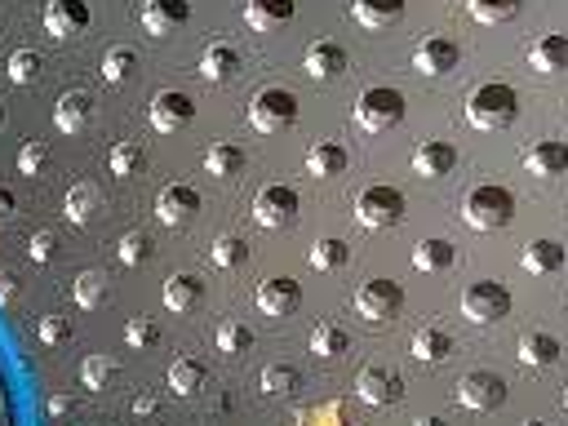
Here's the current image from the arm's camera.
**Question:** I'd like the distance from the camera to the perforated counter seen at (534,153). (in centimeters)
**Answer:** 26.9 centimeters.

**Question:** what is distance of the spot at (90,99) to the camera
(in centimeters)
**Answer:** It's about 27.4 centimeters away.

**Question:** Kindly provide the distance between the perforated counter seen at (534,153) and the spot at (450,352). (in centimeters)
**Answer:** I get 4.4 centimeters.

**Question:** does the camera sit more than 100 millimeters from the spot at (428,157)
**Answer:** Yes.

